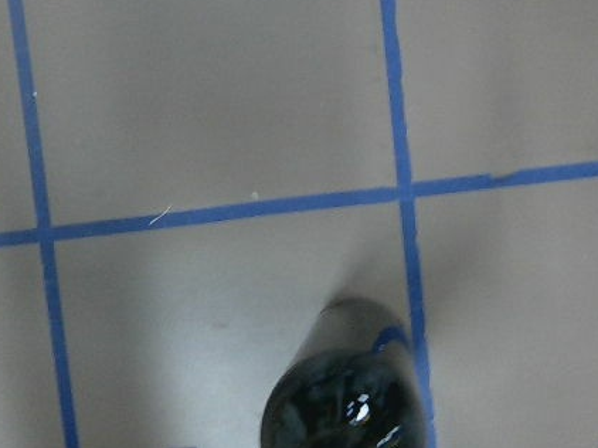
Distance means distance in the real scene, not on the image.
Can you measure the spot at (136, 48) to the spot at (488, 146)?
9.5 inches.
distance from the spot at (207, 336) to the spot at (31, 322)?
4.8 inches.
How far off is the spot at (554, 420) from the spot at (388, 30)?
11.0 inches.
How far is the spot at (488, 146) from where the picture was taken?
16.5 inches.
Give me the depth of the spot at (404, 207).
16.8 inches.
